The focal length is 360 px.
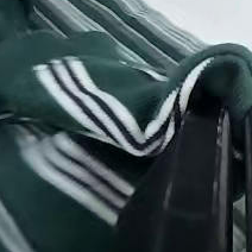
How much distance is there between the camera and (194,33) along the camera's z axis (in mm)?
247

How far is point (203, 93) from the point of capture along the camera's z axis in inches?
3.19

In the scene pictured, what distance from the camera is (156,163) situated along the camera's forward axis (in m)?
0.07

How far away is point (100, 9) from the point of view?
27.7 centimetres

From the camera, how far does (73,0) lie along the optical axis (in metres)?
0.29

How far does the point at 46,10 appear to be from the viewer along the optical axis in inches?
11.03

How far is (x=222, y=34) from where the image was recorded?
24.4 centimetres

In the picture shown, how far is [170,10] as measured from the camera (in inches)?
10.63

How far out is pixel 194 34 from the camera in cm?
24.6
